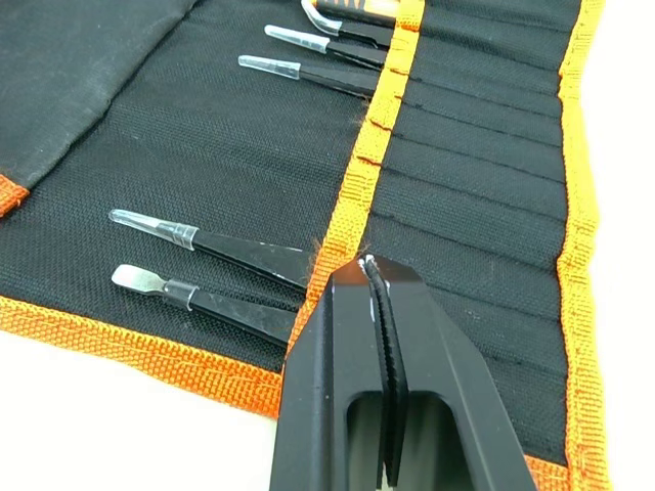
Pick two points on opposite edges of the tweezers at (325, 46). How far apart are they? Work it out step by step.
True size ≈ 5.2 cm
Edge pixels: (266, 31), (384, 61)
Size in the image = sqrt((384 - 266)^2 + (61 - 31)^2) = 122 px
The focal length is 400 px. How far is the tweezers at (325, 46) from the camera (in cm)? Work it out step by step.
Distance from the camera = focal length * true size / size in the image = 400 * 5.2 / 122 = 17.0 cm
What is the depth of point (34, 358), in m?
0.100
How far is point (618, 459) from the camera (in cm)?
9.1
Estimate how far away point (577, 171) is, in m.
0.137
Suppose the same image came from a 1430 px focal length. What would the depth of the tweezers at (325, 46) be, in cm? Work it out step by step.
Distance from the camera = focal length * true size / size in the image = 1430 * 5.2 / 122 = 61.0 cm
